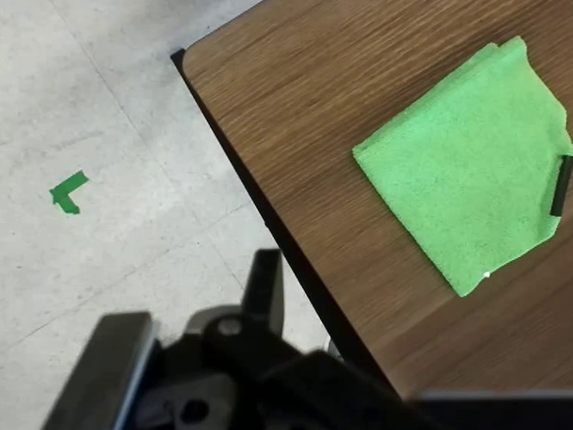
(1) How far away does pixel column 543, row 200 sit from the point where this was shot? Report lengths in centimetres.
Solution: 45.4cm.
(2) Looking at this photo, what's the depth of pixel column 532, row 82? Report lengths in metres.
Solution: 0.431m.
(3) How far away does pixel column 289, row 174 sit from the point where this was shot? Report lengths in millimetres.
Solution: 439mm.
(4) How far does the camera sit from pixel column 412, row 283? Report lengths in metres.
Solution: 0.465m.
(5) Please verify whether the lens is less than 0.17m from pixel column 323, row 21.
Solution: No.
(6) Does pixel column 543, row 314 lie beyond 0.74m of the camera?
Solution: No.
